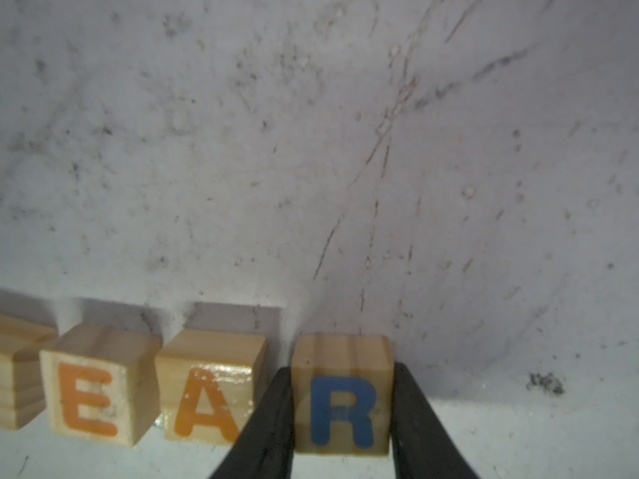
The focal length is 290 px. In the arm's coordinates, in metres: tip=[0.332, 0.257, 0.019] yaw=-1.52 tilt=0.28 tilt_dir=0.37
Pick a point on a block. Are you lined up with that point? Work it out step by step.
Block: pixel (340, 367)
Going straight down, the gripper lands at: (341, 381)
Offset right in the picture ≈ 0.001 m
Offset up in the picture ≈ 0.013 m
Picture right, in the arm's axes = (cos(yaw), sin(yaw)) = (cos(-1.52), sin(-1.52)) = (0.051, -0.999)
Picture up, in the arm's axes = (-sin(yaw), cos(yaw)) = (0.999, 0.051)
Move = offset right × picture right + offset up × picture up = 0.001 × (0.051, -0.999) + 0.013 × (0.999, 0.051) = (0.013, 0.000) m
Goal = tip + move = (0.332, 0.257) + (0.013, 0.000) = (0.345, 0.257) m
Distance to move = √(0.013² + 0.000²) = 0.013 m
Lined up (within 0.02 m)? 0.013 < 0.02, so yes
